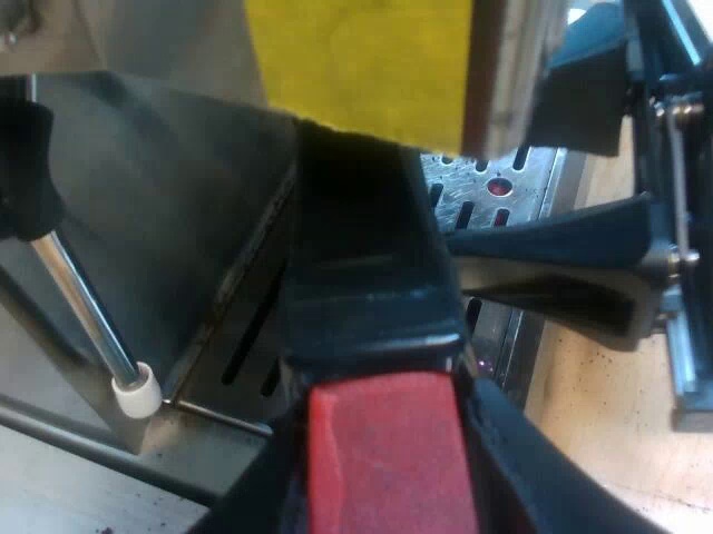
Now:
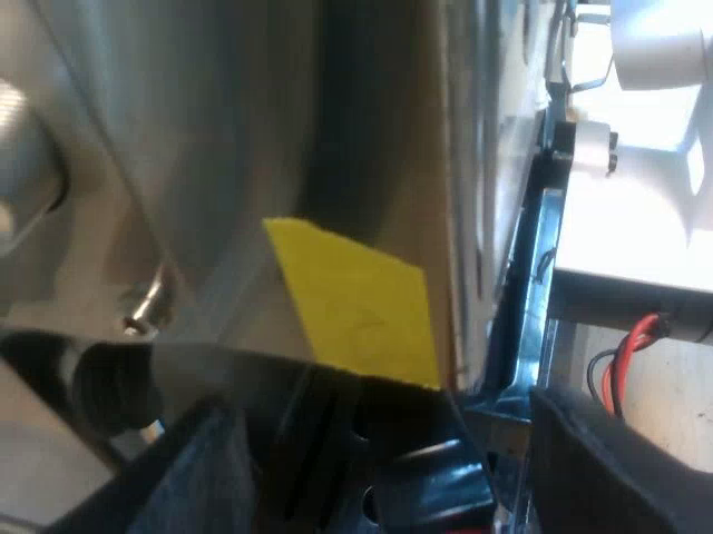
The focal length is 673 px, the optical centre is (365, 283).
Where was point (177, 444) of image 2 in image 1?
on the gripper
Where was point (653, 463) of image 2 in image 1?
on the gripper
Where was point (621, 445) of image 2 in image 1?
on the gripper
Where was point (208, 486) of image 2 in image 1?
on the gripper
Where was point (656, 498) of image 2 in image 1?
on the gripper
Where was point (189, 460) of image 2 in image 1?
on the gripper
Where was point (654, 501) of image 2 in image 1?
on the gripper
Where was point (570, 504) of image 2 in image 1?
on the gripper
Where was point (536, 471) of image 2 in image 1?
on the gripper
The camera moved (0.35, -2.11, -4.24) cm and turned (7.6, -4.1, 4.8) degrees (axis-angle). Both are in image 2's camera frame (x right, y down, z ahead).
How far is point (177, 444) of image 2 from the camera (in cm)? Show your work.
Match in image 1: it moves with the camera, so can't triangulate
Estimated depth ≈ 9.6 cm
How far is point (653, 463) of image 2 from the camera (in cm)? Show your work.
Match in image 1: it moves with the camera, so can't triangulate
Estimated depth ≈ 8.7 cm
